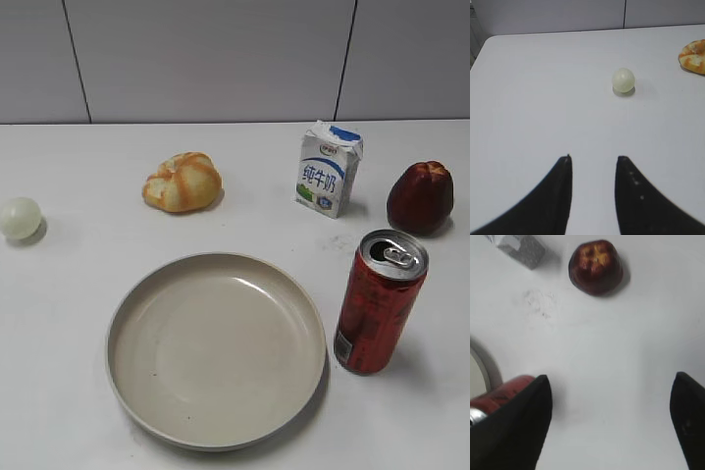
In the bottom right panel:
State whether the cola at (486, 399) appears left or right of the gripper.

left

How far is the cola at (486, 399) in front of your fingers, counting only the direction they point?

11.4 centimeters

